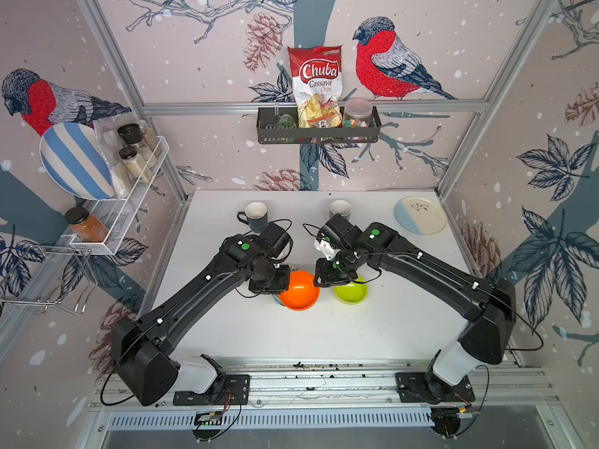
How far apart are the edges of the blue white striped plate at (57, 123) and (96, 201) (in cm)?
20.2
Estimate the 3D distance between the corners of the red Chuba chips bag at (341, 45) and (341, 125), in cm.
23.7
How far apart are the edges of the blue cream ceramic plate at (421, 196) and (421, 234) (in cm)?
20.5
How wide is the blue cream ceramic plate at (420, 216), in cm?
22.0
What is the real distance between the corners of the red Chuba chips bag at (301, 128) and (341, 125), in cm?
14.3
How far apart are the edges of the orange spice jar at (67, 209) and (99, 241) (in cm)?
9.5
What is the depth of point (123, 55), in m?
0.82
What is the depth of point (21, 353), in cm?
59.4
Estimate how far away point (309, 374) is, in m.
0.78
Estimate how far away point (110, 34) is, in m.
0.77
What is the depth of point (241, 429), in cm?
69.8
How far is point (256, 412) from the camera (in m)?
0.72
